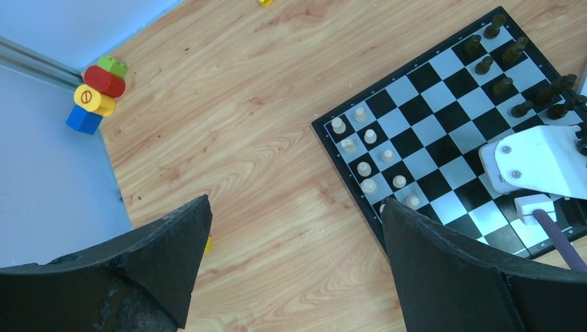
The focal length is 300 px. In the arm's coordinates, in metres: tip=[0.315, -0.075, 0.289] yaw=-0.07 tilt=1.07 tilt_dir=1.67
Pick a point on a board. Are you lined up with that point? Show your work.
Board: at (437, 114)
Where the gripper would land if lowered vertically: (353, 212)
Error right in the picture ~ 0.110 m
Error up in the picture ~ 0.124 m
Picture right, in the arm's axes = (cos(yaw), sin(yaw)) = (cos(-0.07), sin(-0.07)) = (0.998, -0.070)
Picture up, in the arm's axes = (-sin(yaw), cos(yaw)) = (0.070, 0.998)
Move = error right * picture right + error up * picture up = 0.110 * (0.998, -0.070) + 0.124 * (0.070, 0.998) = (0.118, 0.116) m
New position = tip + move = (0.315, -0.075) + (0.118, 0.116) = (0.433, 0.041) m
Length of the move = sqrt(0.118**2 + 0.116**2) = 0.165 m
Lined up (within 0.02 m)? 0.165 >= 0.02, so no
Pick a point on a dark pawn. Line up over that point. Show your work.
Dark pawn: at (520, 110)
Where the gripper would land if lowered vertically: (353, 212)
Error right in the picture ~ 0.198 m
Error up in the picture ~ 0.118 m
Picture right, in the arm's axes = (cos(yaw), sin(yaw)) = (cos(-0.07), sin(-0.07)) = (0.998, -0.070)
Picture up, in the arm's axes = (-sin(yaw), cos(yaw)) = (0.070, 0.998)
Move = error right * picture right + error up * picture up = 0.198 * (0.998, -0.070) + 0.118 * (0.070, 0.998) = (0.206, 0.104) m
New position = tip + move = (0.315, -0.075) + (0.206, 0.104) = (0.521, 0.029) m
Length of the move = sqrt(0.206**2 + 0.104**2) = 0.231 m
Already lined up (within 0.02 m)? 0.231 >= 0.02, so no
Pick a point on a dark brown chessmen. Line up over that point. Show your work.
Dark brown chessmen: at (484, 66)
Where the gripper would land if lowered vertically: (353, 212)
Error right in the picture ~ 0.162 m
Error up in the picture ~ 0.174 m
Picture right, in the arm's axes = (cos(yaw), sin(yaw)) = (cos(-0.07), sin(-0.07)) = (0.998, -0.070)
Picture up, in the arm's axes = (-sin(yaw), cos(yaw)) = (0.070, 0.998)
Move = error right * picture right + error up * picture up = 0.162 * (0.998, -0.070) + 0.174 * (0.070, 0.998) = (0.174, 0.162) m
New position = tip + move = (0.315, -0.075) + (0.174, 0.162) = (0.489, 0.087) m
Length of the move = sqrt(0.174**2 + 0.162**2) = 0.238 m
Already lined up (within 0.02 m)? 0.238 >= 0.02, so no
